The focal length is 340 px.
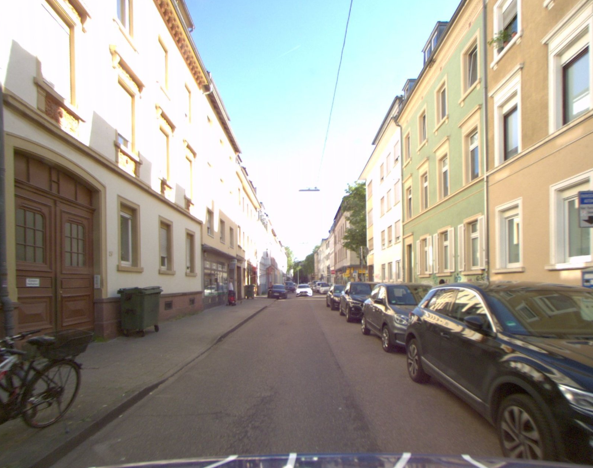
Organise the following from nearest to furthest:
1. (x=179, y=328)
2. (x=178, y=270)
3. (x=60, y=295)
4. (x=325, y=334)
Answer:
(x=60, y=295) → (x=325, y=334) → (x=179, y=328) → (x=178, y=270)

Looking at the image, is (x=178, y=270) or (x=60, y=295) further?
(x=178, y=270)

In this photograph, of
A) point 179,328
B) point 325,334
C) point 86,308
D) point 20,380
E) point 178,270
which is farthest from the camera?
point 178,270

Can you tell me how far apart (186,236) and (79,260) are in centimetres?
691

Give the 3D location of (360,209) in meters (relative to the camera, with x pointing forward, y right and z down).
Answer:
(36.86, 6.84, -2.38)

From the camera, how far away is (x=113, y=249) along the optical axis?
9162 millimetres

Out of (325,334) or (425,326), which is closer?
(425,326)

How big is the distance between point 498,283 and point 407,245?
31.9ft

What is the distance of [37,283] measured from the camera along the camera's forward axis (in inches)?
260

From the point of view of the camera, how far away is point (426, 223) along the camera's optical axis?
17605 millimetres

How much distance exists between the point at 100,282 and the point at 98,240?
3.54 ft

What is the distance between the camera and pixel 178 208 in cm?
1399

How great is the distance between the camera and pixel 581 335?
12.3 ft

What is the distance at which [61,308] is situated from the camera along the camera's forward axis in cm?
722

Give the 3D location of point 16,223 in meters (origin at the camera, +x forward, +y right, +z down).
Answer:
(6.37, -5.26, -0.18)

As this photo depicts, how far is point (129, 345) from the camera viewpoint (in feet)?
27.5

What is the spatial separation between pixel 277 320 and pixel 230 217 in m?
12.0

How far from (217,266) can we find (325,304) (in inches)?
326

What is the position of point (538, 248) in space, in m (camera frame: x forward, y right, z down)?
(9.20, 6.55, 0.42)

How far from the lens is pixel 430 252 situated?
16815 millimetres

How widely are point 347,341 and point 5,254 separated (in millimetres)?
7681

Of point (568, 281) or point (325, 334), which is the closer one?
point (568, 281)

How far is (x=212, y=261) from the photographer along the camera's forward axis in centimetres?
1953
